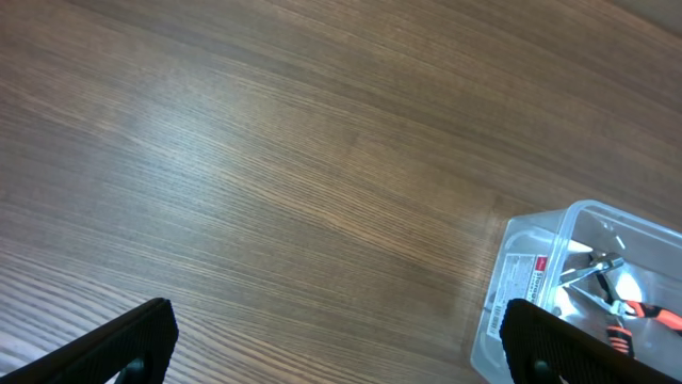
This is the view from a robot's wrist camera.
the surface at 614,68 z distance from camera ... 41.3 centimetres.
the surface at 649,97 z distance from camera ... 41.5 centimetres.
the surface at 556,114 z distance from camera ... 39.4 centimetres.
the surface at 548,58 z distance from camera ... 40.1 centimetres.
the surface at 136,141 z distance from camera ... 32.5 centimetres.
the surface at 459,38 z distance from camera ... 38.6 centimetres.
